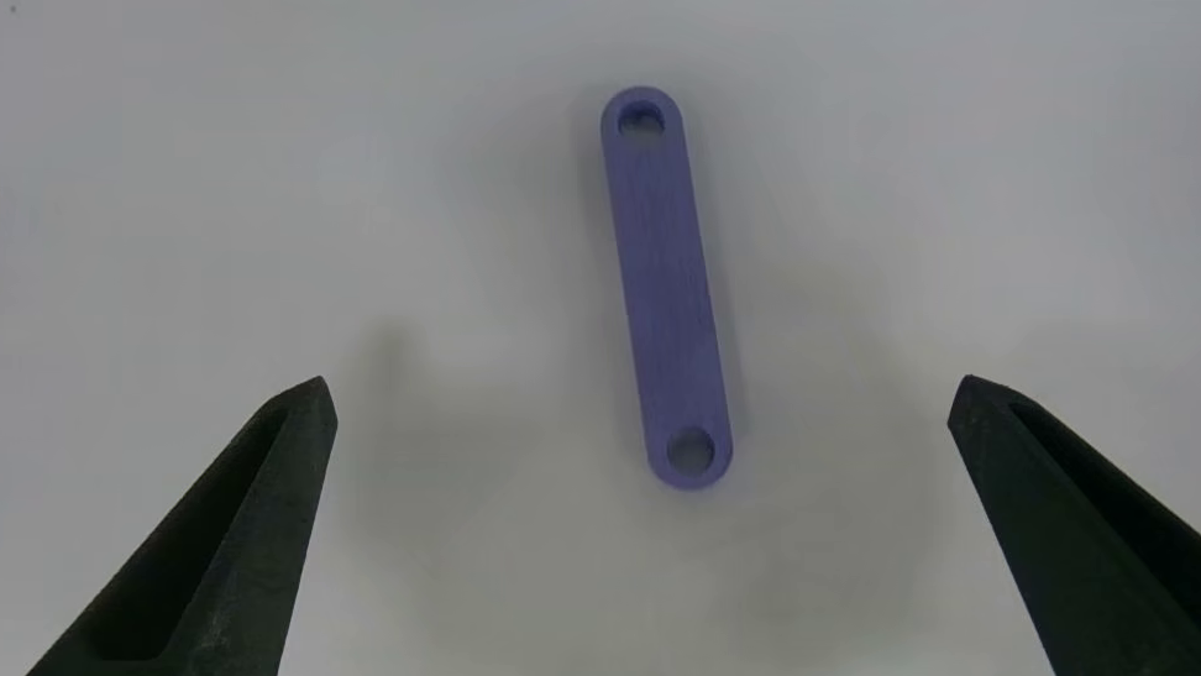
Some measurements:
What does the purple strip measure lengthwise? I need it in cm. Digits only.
8.7
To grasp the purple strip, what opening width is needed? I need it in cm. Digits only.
1.8
